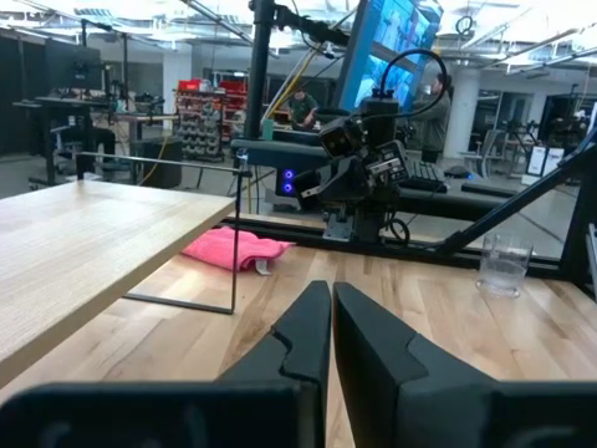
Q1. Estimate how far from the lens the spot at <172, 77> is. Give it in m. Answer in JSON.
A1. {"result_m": 4.41}

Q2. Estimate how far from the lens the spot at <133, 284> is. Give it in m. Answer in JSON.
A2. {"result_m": 0.27}

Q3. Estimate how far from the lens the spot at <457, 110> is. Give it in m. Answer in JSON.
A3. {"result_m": 4.14}

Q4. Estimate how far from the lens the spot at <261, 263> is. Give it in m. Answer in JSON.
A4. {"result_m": 0.63}

